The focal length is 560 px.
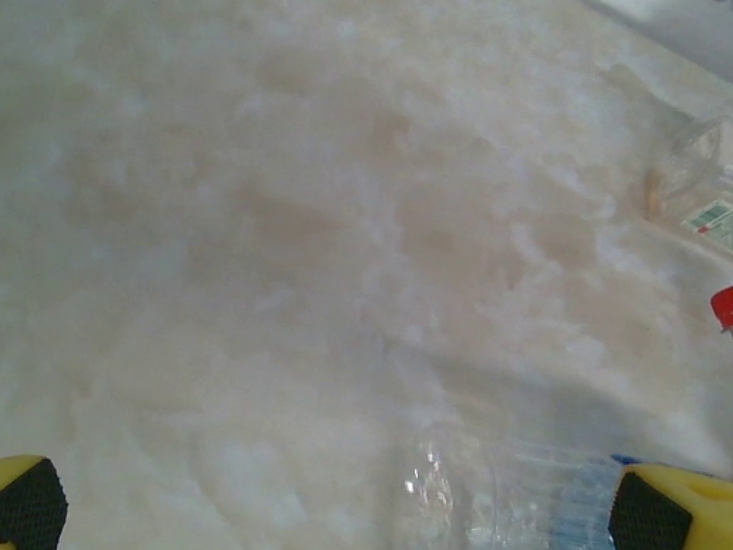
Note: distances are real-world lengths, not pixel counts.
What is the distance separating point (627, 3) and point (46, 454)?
44.5 centimetres

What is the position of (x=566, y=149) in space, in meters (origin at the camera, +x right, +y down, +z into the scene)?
(0.116, -0.073, 0.333)

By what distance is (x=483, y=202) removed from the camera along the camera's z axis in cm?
29.8

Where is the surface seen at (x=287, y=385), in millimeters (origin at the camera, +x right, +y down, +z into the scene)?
(-32, 45, 226)

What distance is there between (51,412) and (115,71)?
6.52 inches

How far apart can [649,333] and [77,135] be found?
0.295m

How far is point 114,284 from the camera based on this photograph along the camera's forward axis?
0.730ft

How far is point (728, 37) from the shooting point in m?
0.401

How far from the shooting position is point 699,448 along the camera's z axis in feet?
0.893

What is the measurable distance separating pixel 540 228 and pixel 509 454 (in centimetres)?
12.2

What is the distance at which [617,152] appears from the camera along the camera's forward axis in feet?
1.131

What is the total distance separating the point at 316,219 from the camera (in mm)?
264

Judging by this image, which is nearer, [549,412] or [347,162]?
[549,412]

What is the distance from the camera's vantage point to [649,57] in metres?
0.396

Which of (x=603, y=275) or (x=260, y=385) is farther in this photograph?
(x=603, y=275)

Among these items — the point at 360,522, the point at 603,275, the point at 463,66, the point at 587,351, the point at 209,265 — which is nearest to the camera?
the point at 360,522

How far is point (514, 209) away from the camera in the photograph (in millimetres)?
302

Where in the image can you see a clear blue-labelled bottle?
[510, 520]
